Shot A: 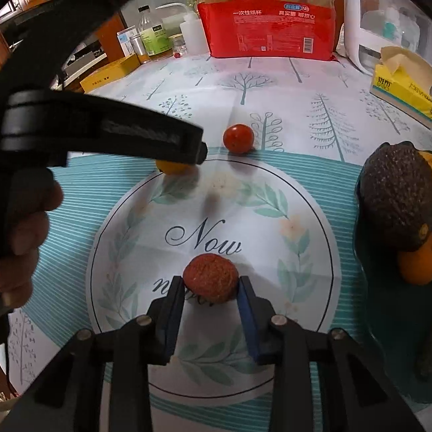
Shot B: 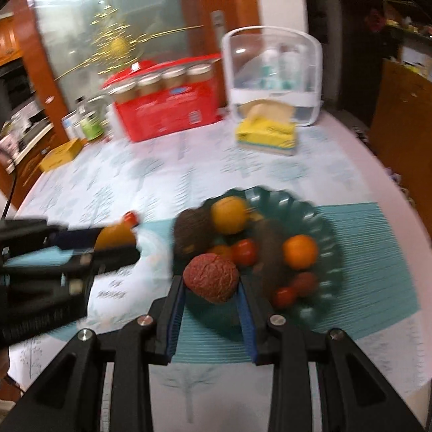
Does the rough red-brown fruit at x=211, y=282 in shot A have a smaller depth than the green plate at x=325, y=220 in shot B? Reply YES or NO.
YES
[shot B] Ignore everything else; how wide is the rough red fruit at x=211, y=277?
about 3 centimeters
